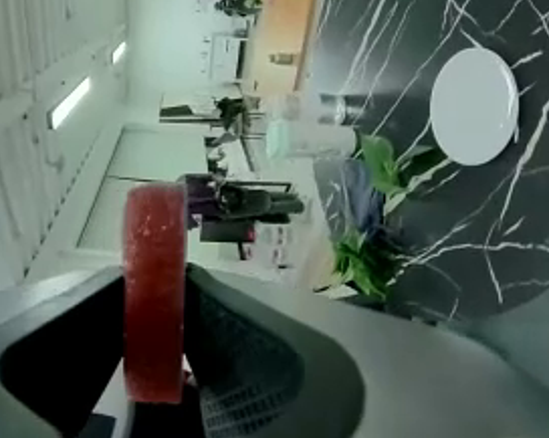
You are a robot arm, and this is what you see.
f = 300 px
Q: Which one is farther, camera-wise: the point at (313, 261) or the point at (221, 97)?
[A] the point at (221, 97)
[B] the point at (313, 261)
A: [A]
Q: Give me the range from the camera to the point at (400, 275).
[A] 0.33 meters
[B] 0.09 meters
[C] 0.17 meters
[D] 0.62 meters
A: [D]
Q: Give the depth of the point at (418, 140) relative to the camera.
[A] 0.91 meters
[B] 0.33 meters
[C] 0.55 meters
A: [C]
